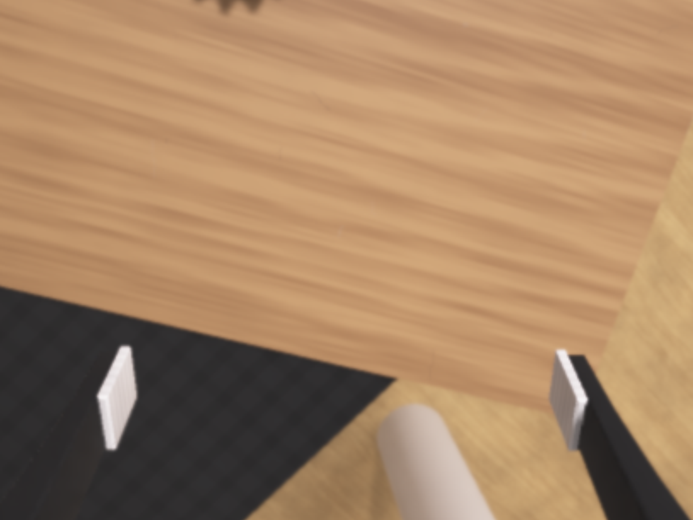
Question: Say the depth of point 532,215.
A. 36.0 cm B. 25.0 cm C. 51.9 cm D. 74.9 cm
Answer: A.

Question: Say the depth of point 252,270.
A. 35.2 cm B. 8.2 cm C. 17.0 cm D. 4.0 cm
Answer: A.

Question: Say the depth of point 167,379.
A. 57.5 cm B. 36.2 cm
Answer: B.

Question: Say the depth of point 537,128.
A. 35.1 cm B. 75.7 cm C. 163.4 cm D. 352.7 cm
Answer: A.

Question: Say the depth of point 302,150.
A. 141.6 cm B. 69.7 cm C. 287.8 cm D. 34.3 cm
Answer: D.

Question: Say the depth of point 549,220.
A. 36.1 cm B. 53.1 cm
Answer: A.

